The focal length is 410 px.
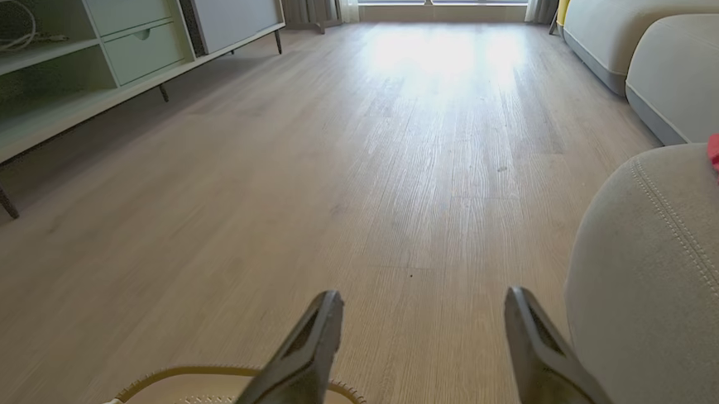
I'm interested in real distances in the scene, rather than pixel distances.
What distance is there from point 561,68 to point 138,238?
198.8cm

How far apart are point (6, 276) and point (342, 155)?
2.838 ft

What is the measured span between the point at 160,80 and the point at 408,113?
913 millimetres

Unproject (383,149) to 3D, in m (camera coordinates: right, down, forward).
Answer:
(0.082, -0.171, 1.356)

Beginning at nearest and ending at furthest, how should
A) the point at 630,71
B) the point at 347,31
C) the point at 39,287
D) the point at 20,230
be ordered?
the point at 39,287
the point at 20,230
the point at 630,71
the point at 347,31

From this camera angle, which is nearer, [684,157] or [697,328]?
[697,328]

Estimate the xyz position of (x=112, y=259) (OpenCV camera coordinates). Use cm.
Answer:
(-54.4, 13.2, 98.0)

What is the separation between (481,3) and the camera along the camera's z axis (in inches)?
132.89

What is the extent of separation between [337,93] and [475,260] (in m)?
1.287

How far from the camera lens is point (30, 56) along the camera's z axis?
1.217 meters

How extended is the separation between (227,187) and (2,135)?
57.3 cm

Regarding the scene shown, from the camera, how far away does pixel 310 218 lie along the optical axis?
1.038 m

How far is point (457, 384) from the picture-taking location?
58.6cm

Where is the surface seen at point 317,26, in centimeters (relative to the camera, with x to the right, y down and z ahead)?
(-30.5, -133.4, 328.4)

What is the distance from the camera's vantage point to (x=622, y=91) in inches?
59.76

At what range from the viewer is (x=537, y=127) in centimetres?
139.2

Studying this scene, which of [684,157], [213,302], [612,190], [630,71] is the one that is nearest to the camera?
[684,157]

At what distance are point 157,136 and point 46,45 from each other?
408 millimetres

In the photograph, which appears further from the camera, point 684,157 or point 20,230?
point 20,230

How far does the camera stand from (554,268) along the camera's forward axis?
777 millimetres

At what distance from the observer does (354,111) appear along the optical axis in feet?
5.568

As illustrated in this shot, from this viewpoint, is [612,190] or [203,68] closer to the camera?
[612,190]

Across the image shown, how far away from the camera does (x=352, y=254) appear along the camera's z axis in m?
0.894
